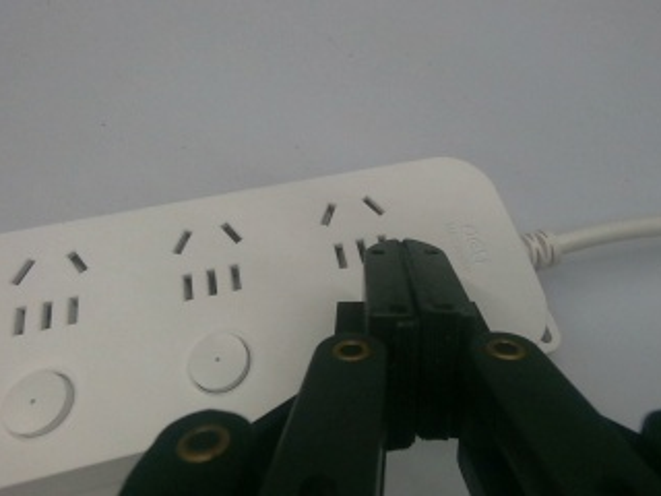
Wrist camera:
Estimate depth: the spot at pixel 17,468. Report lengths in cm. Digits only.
11.1
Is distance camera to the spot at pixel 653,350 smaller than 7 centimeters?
No
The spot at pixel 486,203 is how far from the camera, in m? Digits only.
0.147
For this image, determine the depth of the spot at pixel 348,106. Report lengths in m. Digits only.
0.203
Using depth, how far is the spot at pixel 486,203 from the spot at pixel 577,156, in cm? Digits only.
8.2
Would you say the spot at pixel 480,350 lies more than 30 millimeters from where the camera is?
Yes
